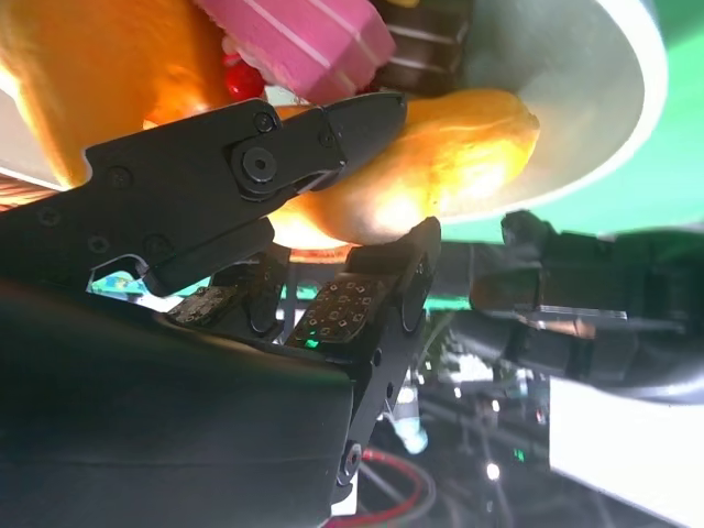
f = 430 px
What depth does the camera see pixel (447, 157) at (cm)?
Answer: 12.8 centimeters
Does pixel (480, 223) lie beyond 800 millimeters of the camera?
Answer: no
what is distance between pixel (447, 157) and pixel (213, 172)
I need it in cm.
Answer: 7.5 centimeters
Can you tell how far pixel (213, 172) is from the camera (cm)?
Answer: 7.7 centimeters
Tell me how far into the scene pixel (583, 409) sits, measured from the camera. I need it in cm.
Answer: 242.7 centimeters
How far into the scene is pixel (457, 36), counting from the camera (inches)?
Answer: 5.1 inches
